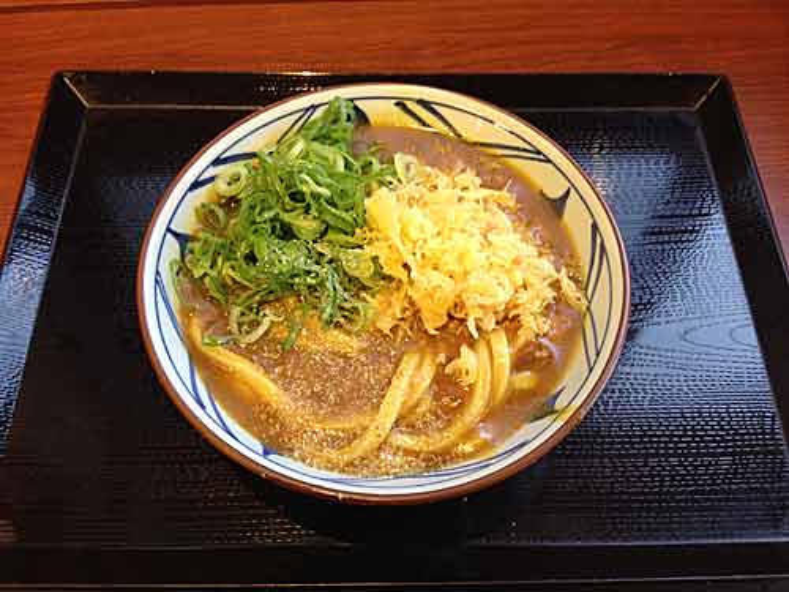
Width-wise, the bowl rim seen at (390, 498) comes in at 19.5 cm.
